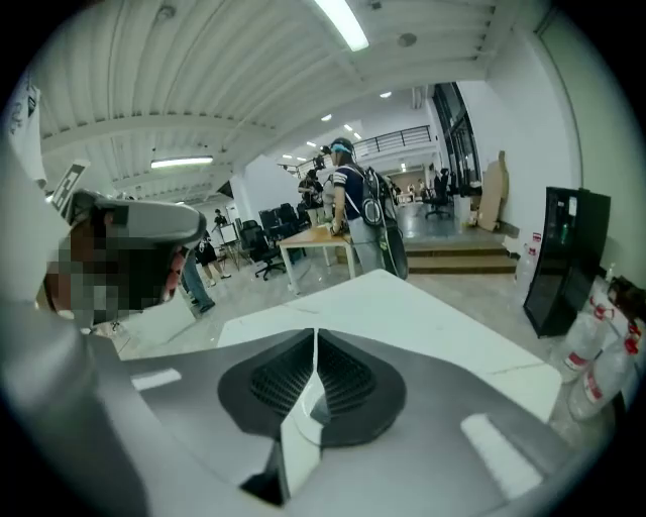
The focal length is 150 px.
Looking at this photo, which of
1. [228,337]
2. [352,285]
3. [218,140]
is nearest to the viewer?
[228,337]

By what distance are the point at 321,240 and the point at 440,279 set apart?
1501 mm

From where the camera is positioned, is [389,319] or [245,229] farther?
[245,229]

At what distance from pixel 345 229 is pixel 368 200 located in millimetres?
509

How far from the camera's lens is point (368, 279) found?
593mm

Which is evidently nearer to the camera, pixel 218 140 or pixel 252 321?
pixel 252 321

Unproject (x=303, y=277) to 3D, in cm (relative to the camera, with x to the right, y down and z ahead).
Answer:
(-32.0, 39.1, 263.7)

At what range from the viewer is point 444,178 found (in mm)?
2702

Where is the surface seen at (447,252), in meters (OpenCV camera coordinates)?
(1.731, -0.026, 1.750)

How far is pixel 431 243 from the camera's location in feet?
6.564

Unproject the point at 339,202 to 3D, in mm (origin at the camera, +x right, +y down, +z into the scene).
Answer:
(140, -407, 1145)

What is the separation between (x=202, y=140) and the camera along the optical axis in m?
2.000

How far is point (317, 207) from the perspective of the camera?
2882 millimetres

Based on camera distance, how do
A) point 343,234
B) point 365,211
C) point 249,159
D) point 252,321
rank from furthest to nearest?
1. point 249,159
2. point 343,234
3. point 365,211
4. point 252,321

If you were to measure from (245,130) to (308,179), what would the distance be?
58.27 inches

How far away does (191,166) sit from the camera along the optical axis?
262.6cm

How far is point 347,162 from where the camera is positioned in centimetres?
113.8

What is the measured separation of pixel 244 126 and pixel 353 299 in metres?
3.240

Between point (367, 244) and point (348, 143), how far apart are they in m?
0.867

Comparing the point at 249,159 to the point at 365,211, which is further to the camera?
the point at 249,159

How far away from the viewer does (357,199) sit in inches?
44.24

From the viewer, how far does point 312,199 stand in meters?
2.797

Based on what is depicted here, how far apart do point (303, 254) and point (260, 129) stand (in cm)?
280.2
